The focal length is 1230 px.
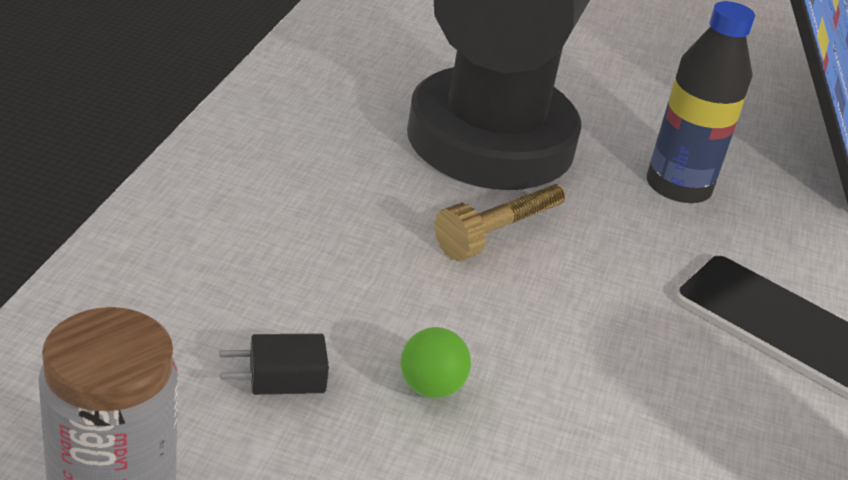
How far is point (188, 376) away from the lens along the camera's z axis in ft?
2.41

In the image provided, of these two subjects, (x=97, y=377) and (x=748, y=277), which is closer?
(x=97, y=377)

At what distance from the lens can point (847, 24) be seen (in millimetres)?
1034

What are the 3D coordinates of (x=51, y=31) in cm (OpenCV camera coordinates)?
(-73.3, -41.0, 241.5)

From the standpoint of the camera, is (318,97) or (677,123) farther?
(318,97)

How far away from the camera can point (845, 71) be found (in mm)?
994

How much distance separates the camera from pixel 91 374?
56.9 cm

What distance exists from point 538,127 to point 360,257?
0.633 ft

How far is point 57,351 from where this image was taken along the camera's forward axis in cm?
57.8

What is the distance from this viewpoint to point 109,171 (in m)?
2.08

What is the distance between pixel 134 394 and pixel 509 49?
413 millimetres

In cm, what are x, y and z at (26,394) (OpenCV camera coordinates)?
(-22.9, 8.9, 70.7)

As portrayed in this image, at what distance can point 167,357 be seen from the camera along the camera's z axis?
58.5 cm

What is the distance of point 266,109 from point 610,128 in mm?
286

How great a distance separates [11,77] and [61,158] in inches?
11.02

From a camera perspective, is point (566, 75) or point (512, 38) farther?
point (566, 75)

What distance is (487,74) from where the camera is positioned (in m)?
0.91

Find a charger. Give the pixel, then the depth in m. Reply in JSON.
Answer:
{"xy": [284, 364], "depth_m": 0.719}

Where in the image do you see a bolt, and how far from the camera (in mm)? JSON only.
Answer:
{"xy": [472, 228], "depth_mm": 836}
